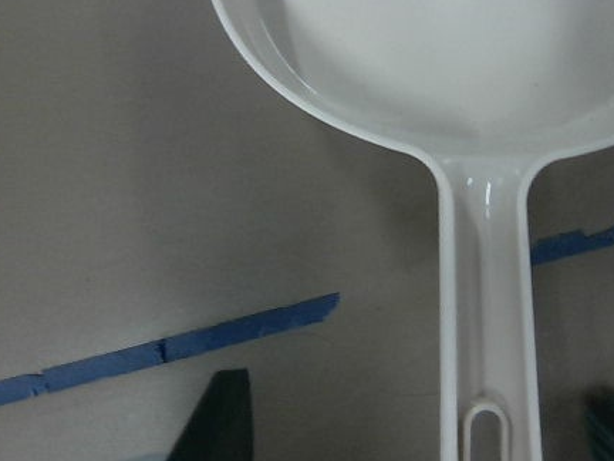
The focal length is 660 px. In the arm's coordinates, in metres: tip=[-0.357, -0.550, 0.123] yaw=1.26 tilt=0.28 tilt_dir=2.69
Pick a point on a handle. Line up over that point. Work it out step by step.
Handle: pixel (491, 393)
Going straight down, the gripper lands at: (415, 326)
Error right in the image ≈ 0.020 m
Error up in the image ≈ -0.013 m
Image right, in the arm's axes = (cos(yaw), sin(yaw)) = (cos(1.26), sin(1.26)) = (0.306, 0.952)
Image up, in the arm's axes = (-sin(yaw), cos(yaw)) = (-0.952, 0.306)
Move = error right * image right + error up * image up = 0.020 * (0.306, 0.952) + (-0.013) * (-0.952, 0.306) = (0.018, 0.015) m
Target = tip + move = (-0.357, -0.550) + (0.018, 0.015) = (-0.339, -0.535) m
Length of the move = sqrt(0.018^2 + 0.015^2) = 0.023 m
Lined up before the move (within 0.02 m)? 0.023 >= 0.02, so no
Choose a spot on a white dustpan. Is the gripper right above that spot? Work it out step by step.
White dustpan: pixel (493, 0)
Going straight down, the gripper lands at: (415, 326)
Error right in the image ≈ 0.039 m
Error up in the image ≈ 0.145 m
Image right, in the arm's axes = (cos(yaw), sin(yaw)) = (cos(1.26), sin(1.26)) = (0.306, 0.952)
Image up, in the arm's axes = (-sin(yaw), cos(yaw)) = (-0.952, 0.306)
Move = error right * image right + error up * image up = 0.039 * (0.306, 0.952) + 0.145 * (-0.952, 0.306) = (-0.126, 0.081) m
Target = tip + move = (-0.357, -0.550) + (-0.126, 0.081) = (-0.483, -0.469) m
Length of the move = sqrt((-0.126)^2 + 0.081^2) = 0.150 m
Lined up (within 0.02 m)? 0.150 >= 0.02, so no
